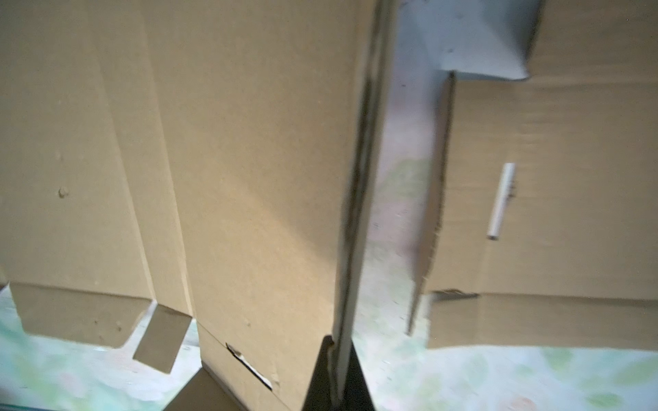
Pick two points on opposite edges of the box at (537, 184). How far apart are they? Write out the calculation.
Physical size ≈ 24.8 cm
Edges: (537, 28), (537, 344)
Size in pixels = 344 - 28 = 316 px
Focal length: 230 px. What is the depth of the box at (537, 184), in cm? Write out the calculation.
Depth = focal length * physical size / size in pixels = 230 * 24.8 / 316 = 18.1 cm
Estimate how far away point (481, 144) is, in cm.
16.5
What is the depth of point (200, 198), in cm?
15.5
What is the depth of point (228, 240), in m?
0.148
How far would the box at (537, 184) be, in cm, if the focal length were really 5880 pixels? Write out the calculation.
Depth = focal length * physical size / size in pixels = 5880 * 24.8 / 316 = 461.5 cm
